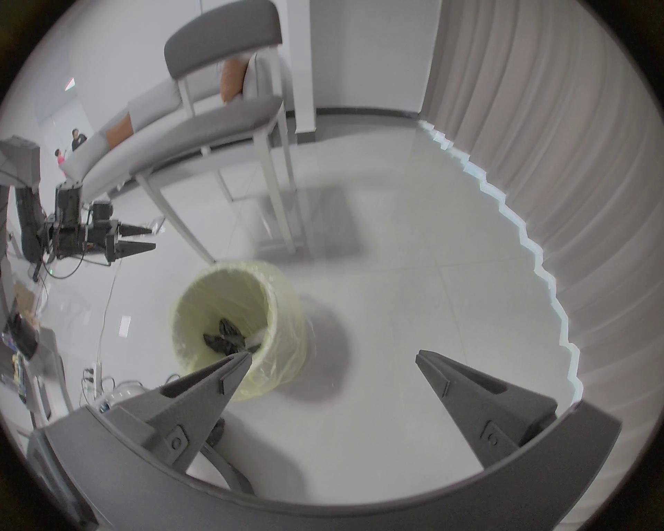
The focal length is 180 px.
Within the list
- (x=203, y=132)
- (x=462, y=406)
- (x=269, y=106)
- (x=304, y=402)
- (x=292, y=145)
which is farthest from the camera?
(x=292, y=145)

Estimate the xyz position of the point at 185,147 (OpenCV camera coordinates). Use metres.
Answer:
(-0.285, -0.232, 0.249)

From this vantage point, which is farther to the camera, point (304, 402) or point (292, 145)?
point (292, 145)

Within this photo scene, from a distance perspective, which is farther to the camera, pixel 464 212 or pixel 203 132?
pixel 464 212

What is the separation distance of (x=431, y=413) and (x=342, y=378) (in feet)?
0.916

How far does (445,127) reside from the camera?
44.90 inches

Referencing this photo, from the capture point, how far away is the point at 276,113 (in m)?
0.308

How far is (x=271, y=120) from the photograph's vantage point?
281mm

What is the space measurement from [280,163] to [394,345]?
1096mm

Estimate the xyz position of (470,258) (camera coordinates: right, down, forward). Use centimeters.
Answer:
(56.6, -3.2, 61.8)

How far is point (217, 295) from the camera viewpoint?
35.4 centimetres

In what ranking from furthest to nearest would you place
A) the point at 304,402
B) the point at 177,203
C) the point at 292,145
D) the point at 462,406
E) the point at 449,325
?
1. the point at 292,145
2. the point at 177,203
3. the point at 449,325
4. the point at 304,402
5. the point at 462,406

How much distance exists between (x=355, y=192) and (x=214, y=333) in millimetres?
777

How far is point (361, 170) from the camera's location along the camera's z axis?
2.981ft

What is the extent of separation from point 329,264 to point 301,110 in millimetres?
1053

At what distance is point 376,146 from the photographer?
108.7 centimetres

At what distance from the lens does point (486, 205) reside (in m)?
0.797

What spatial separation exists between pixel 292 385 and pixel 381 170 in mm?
1052

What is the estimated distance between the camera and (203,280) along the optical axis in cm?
32.6

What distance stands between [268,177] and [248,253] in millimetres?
358

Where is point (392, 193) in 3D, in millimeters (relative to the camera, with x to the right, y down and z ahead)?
(295, -354, 808)

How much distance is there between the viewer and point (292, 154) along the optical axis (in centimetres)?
102.8

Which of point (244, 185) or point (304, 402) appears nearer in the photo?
point (304, 402)
